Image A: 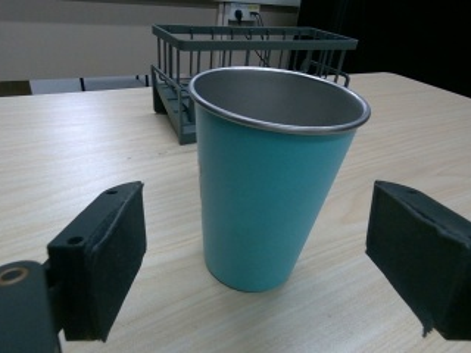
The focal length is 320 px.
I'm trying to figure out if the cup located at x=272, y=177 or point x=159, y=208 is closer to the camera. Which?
cup located at x=272, y=177

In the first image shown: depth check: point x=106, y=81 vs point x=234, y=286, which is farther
point x=106, y=81

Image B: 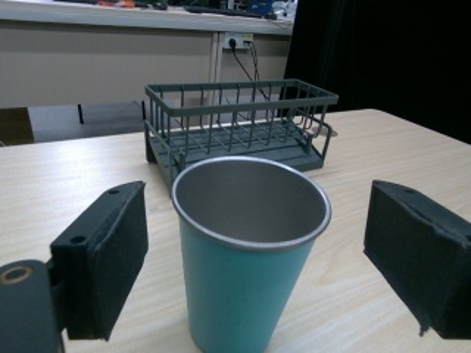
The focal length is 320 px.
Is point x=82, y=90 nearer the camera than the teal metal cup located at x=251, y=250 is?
No

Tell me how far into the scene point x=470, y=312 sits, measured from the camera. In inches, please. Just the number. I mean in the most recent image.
2.7

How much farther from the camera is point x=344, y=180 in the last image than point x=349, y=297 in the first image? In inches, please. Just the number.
9.7

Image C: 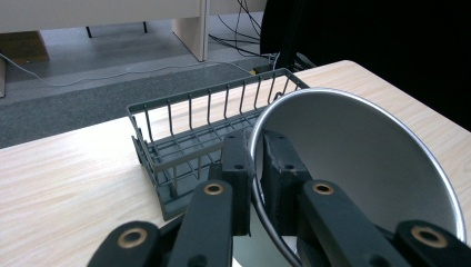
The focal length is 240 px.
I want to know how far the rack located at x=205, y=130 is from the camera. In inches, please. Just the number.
13.2

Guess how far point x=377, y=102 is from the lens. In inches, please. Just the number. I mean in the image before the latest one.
56.5

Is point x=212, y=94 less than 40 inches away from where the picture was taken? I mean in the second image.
No

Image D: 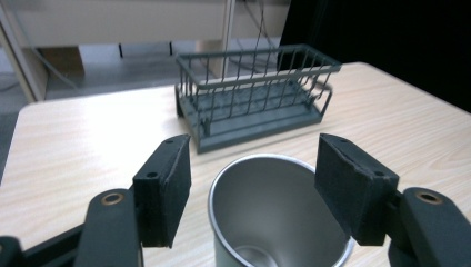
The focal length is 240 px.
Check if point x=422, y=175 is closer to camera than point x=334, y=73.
Yes

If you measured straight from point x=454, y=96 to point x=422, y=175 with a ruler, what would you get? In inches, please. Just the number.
38.0

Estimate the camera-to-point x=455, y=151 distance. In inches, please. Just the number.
16.0

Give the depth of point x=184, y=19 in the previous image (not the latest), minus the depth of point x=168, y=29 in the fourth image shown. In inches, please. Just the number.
11.4

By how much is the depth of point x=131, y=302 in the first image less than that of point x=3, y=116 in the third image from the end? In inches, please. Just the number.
58.8

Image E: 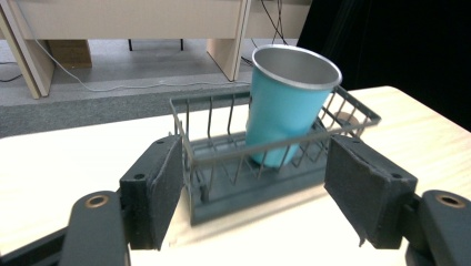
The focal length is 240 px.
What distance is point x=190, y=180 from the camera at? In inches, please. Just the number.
8.9

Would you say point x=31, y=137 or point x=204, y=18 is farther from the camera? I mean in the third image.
point x=204, y=18

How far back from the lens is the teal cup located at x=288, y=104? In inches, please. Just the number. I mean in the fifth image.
8.3

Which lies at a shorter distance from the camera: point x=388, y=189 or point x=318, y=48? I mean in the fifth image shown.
point x=388, y=189

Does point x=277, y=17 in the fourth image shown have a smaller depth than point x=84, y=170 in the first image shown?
No

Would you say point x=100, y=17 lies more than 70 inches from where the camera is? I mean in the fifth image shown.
No

